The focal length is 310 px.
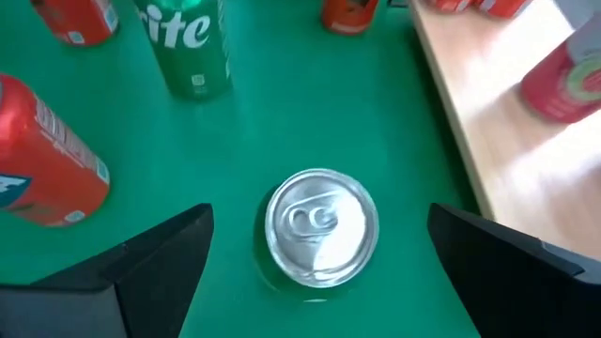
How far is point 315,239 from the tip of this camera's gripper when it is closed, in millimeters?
31

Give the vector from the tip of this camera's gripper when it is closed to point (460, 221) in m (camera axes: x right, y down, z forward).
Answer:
(0.038, -0.002, -0.019)

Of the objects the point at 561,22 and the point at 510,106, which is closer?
the point at 510,106

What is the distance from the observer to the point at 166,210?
0.836ft

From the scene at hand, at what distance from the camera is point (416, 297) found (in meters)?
0.249

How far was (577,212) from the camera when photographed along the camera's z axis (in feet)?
0.826

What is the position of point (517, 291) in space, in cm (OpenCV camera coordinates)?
(5.2, 3.0, 7.1)

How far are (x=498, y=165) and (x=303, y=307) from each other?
205 mm

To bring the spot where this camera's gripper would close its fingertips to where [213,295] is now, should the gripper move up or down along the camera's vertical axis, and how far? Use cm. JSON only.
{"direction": "down", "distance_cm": 8.1}

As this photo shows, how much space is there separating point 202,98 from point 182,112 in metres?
0.024

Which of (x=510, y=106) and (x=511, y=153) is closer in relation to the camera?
(x=511, y=153)

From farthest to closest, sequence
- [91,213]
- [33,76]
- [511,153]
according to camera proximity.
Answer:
[33,76] > [511,153] > [91,213]

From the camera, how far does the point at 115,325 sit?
2.25 inches

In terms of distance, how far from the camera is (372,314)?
24.0 centimetres

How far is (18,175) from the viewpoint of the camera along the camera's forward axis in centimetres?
16.8

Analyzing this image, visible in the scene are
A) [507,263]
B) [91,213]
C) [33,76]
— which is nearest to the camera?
[507,263]

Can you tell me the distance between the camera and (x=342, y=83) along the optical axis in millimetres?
337

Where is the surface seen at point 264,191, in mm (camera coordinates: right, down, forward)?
(-30, 22, 273)

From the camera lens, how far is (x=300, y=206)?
14.4cm

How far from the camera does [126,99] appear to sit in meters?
0.296

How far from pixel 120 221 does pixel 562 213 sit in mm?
364

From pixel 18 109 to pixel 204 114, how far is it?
0.154 meters

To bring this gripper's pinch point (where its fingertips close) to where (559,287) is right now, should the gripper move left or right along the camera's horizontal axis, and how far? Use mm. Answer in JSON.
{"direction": "right", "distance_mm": 42}

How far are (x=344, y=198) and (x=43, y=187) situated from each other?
18.4 cm

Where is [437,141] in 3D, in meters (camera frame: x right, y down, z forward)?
(0.146, -0.026, 0.319)

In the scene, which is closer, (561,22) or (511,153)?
(511,153)

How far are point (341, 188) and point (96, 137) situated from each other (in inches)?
9.57
